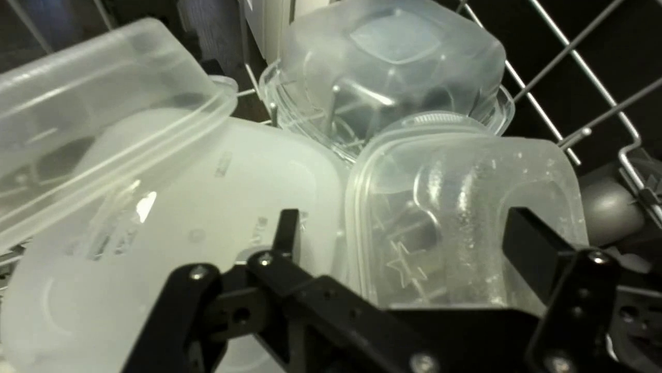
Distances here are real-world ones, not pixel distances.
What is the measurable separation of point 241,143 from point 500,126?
0.627 feet

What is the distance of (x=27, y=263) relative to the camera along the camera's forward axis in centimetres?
15.9

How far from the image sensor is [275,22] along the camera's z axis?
0.669 metres

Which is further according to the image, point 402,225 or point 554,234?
point 402,225

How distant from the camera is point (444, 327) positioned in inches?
3.51

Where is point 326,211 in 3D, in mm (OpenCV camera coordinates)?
(-3, 12, 186)

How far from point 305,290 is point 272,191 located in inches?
3.98

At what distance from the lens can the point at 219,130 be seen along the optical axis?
20.0 centimetres

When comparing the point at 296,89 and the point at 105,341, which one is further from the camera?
the point at 296,89

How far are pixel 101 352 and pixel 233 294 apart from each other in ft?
0.260

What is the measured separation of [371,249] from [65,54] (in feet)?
0.518

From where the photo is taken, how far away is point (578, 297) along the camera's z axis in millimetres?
91

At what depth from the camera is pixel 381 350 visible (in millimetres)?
72

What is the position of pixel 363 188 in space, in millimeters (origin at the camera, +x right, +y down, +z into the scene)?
(15, 1, 186)

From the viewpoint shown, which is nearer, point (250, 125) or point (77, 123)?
point (77, 123)

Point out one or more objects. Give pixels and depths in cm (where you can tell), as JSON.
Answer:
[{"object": "tilted rectangular tub", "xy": [104, 93], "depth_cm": 17.6}, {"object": "lunch box", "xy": [465, 217]}, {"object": "large whitish container", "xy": [170, 228], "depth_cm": 17.3}, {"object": "round-sided tub", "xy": [393, 62], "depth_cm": 26.1}]

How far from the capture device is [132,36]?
0.177 meters

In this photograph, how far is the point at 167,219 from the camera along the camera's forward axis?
0.175 m
